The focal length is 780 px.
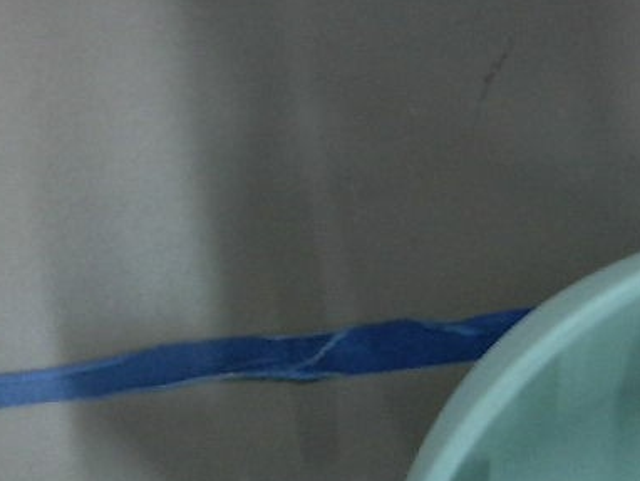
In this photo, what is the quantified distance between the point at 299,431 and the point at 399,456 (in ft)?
0.07

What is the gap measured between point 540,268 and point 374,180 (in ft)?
0.13

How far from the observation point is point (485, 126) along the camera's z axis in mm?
154

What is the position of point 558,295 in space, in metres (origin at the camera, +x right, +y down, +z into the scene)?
(0.048, 0.011, 0.154)

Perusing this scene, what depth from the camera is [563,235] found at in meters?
0.16

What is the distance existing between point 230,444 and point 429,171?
6.9 cm

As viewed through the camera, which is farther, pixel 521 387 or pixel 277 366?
pixel 277 366

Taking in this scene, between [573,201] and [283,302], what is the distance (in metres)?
0.06

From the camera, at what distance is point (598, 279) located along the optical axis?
0.15m

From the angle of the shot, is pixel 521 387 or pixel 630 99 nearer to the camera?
pixel 521 387

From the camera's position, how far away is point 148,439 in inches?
6.30

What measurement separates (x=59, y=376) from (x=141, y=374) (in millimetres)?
16

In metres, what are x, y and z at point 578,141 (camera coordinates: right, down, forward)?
(0.053, -0.020, 0.155)

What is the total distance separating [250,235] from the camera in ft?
0.51

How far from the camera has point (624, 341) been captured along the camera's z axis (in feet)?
0.47

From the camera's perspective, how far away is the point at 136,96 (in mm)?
152

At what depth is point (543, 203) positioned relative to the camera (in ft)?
0.51

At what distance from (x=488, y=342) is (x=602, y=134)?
0.160 ft

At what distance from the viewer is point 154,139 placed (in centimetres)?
15.3

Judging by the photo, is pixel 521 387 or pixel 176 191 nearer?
pixel 521 387

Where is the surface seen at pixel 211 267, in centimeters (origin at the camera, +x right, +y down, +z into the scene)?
(-2.1, 0.5, 15.6)
